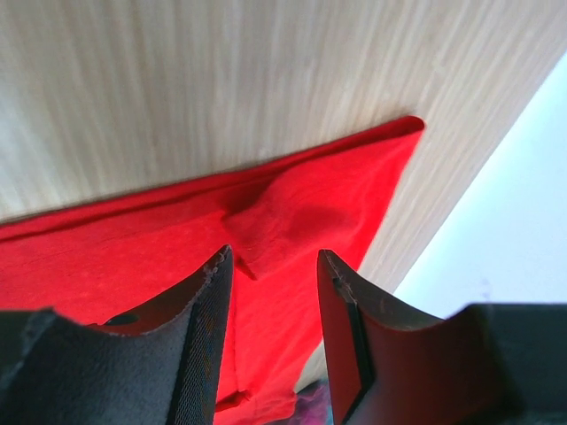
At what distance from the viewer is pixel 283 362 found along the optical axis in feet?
1.409

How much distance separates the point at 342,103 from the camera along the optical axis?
16.9 cm

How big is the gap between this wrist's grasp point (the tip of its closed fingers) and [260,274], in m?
0.080

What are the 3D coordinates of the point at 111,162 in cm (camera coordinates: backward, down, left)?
(-12.2, -1.8, 6.1)

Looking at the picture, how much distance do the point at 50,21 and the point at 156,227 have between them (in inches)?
3.42

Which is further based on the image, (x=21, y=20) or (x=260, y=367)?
(x=260, y=367)

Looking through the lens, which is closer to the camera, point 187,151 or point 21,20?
point 21,20

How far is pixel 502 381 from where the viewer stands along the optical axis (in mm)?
33

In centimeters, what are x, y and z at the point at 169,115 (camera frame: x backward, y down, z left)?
(-12.2, -3.5, 4.0)

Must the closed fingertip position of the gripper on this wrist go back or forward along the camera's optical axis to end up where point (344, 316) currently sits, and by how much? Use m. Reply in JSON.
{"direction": "back", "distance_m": 0.062}

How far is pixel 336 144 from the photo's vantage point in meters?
0.186

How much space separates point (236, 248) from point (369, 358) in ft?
0.457

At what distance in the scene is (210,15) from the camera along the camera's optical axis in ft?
0.350

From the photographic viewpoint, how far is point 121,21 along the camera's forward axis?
3.72 inches

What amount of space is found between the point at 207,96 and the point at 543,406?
12.3cm

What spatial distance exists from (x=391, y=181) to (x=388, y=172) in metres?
0.013

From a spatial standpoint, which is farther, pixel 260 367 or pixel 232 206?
pixel 260 367

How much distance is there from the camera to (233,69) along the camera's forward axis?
4.88 inches

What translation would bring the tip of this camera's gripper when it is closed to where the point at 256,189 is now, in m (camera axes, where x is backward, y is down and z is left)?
(-0.025, -0.030, 0.011)

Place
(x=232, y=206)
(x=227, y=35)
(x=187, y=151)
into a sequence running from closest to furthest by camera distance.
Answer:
(x=227, y=35) → (x=187, y=151) → (x=232, y=206)

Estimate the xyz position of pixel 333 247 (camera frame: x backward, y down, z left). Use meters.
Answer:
(-0.257, 0.024, -0.036)

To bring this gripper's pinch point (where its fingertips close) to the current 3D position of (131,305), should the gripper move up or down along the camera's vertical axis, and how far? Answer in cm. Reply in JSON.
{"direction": "down", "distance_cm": 3.0}

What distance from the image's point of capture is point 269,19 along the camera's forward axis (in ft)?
0.388

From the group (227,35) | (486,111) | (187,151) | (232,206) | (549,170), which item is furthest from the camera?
(549,170)

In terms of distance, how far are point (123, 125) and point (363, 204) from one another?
175 mm

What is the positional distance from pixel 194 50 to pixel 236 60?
1.6 centimetres

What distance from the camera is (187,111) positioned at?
125 mm
